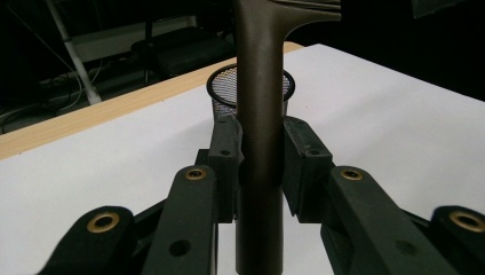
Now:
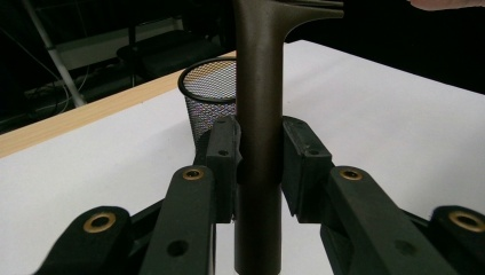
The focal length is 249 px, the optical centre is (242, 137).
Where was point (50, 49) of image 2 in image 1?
[67, 41]
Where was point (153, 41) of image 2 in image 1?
[168, 37]
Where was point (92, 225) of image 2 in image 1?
on the gripper
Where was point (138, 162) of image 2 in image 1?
[161, 160]
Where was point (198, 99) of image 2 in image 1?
[224, 102]
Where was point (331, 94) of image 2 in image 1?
[349, 101]
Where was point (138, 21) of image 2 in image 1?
[156, 17]
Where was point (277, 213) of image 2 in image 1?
on the gripper
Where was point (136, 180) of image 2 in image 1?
[159, 178]
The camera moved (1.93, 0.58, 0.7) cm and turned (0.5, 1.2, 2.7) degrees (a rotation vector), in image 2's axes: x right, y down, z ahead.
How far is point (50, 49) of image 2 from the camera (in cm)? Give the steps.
Same point in image 1: (67, 41)
Lens distortion: small
Corrected for the turn = (67, 41) rotated by (-0.5, -1.2, -2.7) degrees = (55, 51)
Shift in x = 55 - 50 = 5 px, too small to triangulate
Depth ~ 128.5 cm
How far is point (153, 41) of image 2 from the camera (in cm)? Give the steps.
Same point in image 1: (168, 37)
Lens distortion: small
Corrected for the turn = (168, 37) rotated by (-0.5, -1.2, -2.7) degrees = (158, 43)
Shift in x = 158 - 153 = 5 px, too small to triangulate
Depth ~ 120.1 cm
